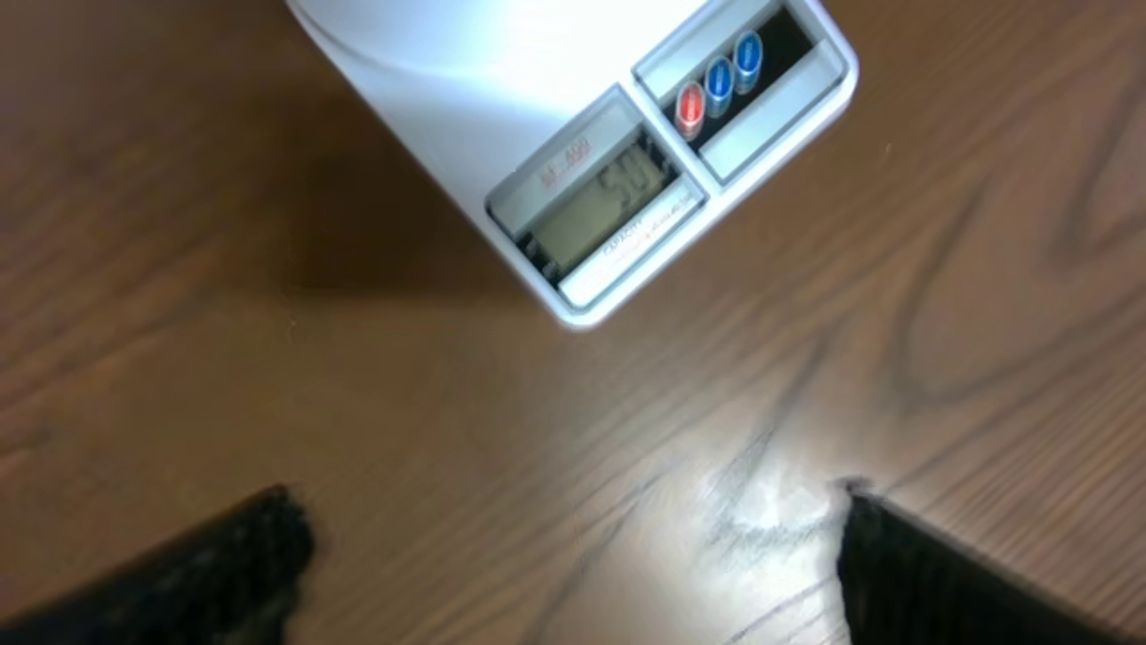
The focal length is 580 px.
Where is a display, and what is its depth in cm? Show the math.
Position in the image: (627, 185)
Edge pixels: (546, 253), (652, 162)
Apparent size = √((652 − 546)² + (253 − 162)²) = 140 px
Real size ≈ 5.3 cm
Depth = focal length × real size / apparent size = 580 × 5.3 / 140 = 22.0 cm
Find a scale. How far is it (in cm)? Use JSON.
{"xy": [598, 117], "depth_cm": 21.5}
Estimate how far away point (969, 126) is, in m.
0.242
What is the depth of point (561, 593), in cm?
24.1
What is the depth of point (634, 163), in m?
0.219
